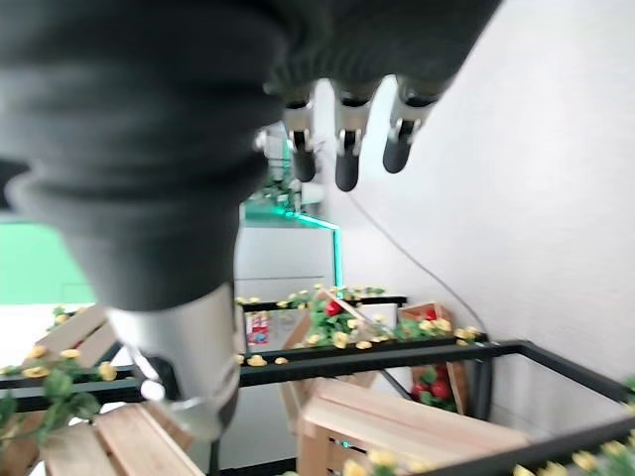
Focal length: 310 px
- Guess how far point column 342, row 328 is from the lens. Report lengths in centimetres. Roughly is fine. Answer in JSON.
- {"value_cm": 101}
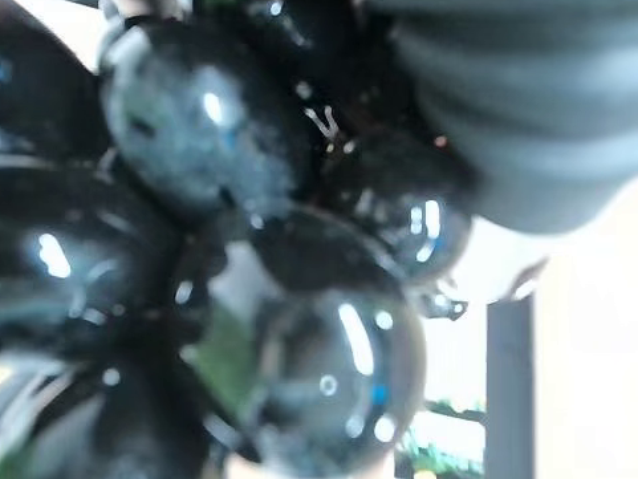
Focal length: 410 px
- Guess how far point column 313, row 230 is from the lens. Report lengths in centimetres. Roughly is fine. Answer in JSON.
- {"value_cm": 6}
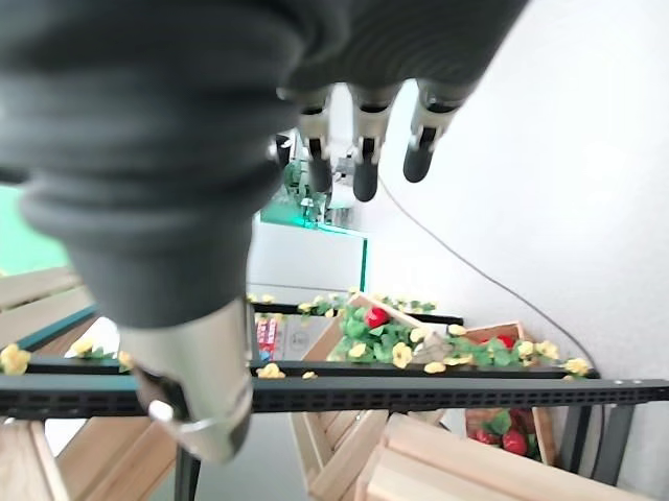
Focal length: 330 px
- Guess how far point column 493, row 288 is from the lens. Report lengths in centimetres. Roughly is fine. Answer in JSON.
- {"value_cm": 104}
